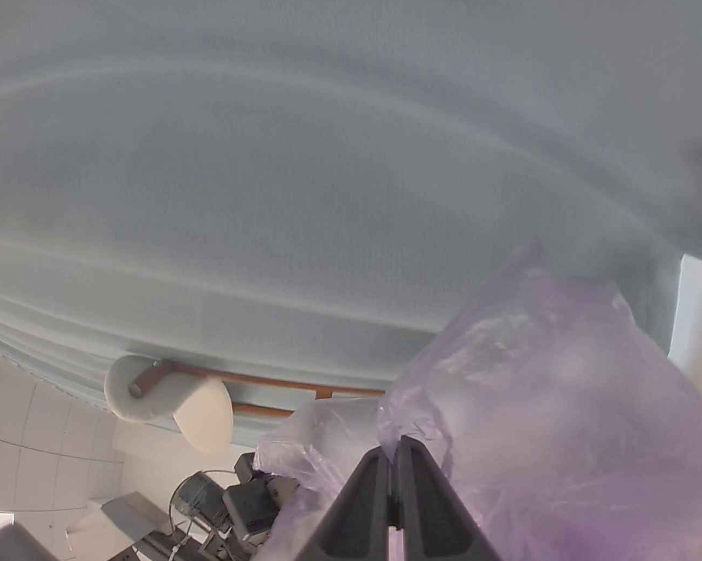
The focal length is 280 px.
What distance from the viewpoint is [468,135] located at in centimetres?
15.1

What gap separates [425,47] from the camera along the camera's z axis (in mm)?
113

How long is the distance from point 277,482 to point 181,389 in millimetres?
305

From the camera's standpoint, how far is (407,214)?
6.16 inches

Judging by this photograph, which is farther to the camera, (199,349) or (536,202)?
(199,349)

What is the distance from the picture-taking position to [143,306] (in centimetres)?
30.4

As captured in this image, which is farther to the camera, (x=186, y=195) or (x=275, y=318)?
(x=275, y=318)

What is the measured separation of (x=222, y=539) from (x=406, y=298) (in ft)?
0.987

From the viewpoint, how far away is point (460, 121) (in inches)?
5.77

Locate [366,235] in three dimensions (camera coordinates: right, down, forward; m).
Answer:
(0.008, -0.025, 0.156)

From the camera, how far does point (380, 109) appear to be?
149mm

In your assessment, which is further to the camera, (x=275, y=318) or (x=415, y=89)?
(x=275, y=318)

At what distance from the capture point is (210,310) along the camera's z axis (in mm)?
313

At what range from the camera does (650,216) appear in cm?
15.7

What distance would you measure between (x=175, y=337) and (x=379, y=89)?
33.5 cm

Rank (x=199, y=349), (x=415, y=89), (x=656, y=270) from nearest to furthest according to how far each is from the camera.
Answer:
(x=415, y=89)
(x=656, y=270)
(x=199, y=349)

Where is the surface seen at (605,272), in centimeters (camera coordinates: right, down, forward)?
(21.1, -1.1, 17.6)

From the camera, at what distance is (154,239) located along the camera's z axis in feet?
0.484

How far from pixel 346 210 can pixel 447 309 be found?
0.084 m

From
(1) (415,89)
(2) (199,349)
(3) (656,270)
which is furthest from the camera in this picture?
(2) (199,349)

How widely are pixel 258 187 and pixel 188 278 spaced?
2.48 inches

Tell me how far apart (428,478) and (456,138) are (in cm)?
17.2

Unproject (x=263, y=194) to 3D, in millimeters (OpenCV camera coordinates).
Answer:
(-48, -47, 151)
